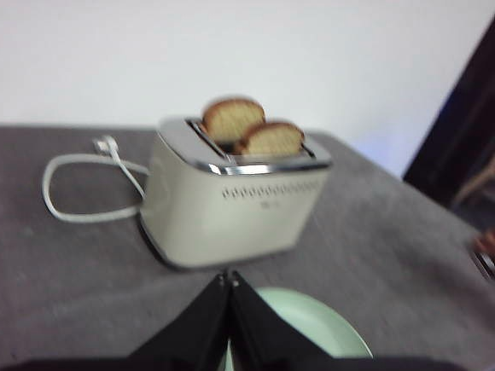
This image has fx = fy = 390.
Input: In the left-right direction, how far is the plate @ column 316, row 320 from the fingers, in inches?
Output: 4.6 inches to the right
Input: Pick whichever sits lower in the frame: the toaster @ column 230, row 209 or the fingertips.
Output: The fingertips
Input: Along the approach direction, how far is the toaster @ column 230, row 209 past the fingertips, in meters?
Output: Approx. 0.341 meters
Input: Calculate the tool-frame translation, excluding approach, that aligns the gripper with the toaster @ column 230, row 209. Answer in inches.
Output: 0.1 inches to the right and 4.1 inches down
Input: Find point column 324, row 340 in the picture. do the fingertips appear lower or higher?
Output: Higher
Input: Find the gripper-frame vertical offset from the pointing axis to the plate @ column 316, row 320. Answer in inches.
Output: 9.9 inches down
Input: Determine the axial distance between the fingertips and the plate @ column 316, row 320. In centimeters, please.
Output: Approx. 31.4 centimeters
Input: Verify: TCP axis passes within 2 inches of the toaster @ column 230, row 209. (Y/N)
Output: N
